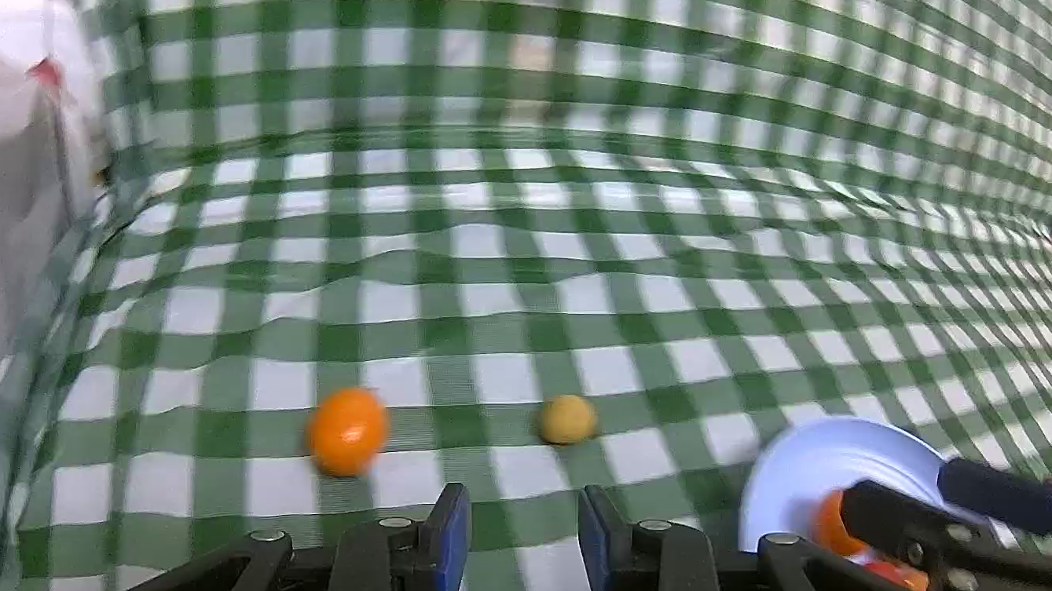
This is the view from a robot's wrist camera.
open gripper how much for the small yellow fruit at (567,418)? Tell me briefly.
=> Close to 3.2 centimeters.
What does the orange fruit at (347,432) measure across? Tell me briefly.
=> 3.7 centimeters or so.
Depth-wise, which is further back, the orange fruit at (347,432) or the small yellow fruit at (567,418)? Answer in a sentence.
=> The small yellow fruit, it's more distant.
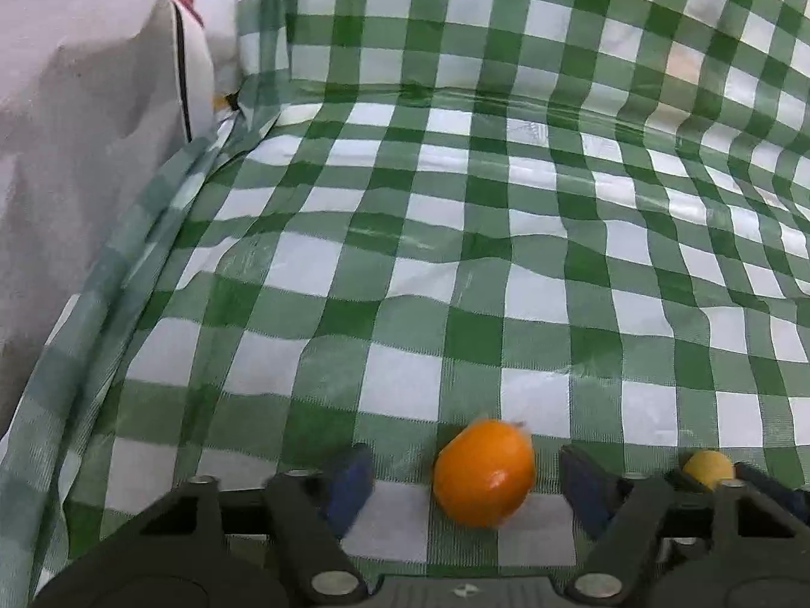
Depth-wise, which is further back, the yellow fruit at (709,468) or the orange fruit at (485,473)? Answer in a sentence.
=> The yellow fruit, it's more distant.
